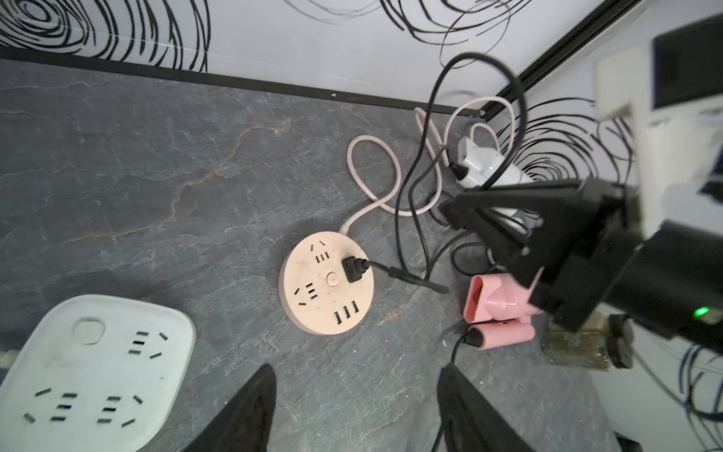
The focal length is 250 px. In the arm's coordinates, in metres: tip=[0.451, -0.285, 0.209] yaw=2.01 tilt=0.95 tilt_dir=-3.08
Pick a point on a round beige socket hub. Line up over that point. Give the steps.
Round beige socket hub: pixel (325, 303)
Where the gripper would land: (269, 351)
Error right in the picture ~ 0.048 m
Error up in the picture ~ 0.044 m
Picture right, in the arm's axes = (cos(yaw), sin(yaw)) = (cos(2.01), sin(2.01)) = (-0.425, 0.905)
Picture up, in the arm's axes = (-sin(yaw), cos(yaw)) = (-0.905, -0.425)
Move = error right * picture right + error up * picture up = 0.048 * (-0.425, 0.905) + 0.044 * (-0.905, -0.425) = (-0.060, 0.025) m
Goal = tip + move = (0.451, -0.285) + (-0.060, 0.025) = (0.391, -0.260) m
Length of the move = sqrt((-0.060)**2 + 0.025**2) = 0.065 m
Lined up to begin with (within 0.02 m)? 0.065 >= 0.02, so no
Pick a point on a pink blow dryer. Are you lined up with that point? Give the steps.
Pink blow dryer: pixel (498, 298)
Where the gripper would land: (269, 351)
Error right in the picture ~ 0.305 m
Error up in the picture ~ 0.060 m
Picture right, in the arm's axes = (cos(yaw), sin(yaw)) = (cos(2.01), sin(2.01)) = (-0.425, 0.905)
Picture up, in the arm's axes = (-sin(yaw), cos(yaw)) = (-0.905, -0.425)
Move = error right * picture right + error up * picture up = 0.305 * (-0.425, 0.905) + 0.060 * (-0.905, -0.425) = (-0.184, 0.251) m
Goal = tip + move = (0.451, -0.285) + (-0.184, 0.251) = (0.267, -0.034) m
Length of the move = sqrt((-0.184)**2 + 0.251**2) = 0.311 m
Lined up (within 0.02 m)? 0.311 >= 0.02, so no
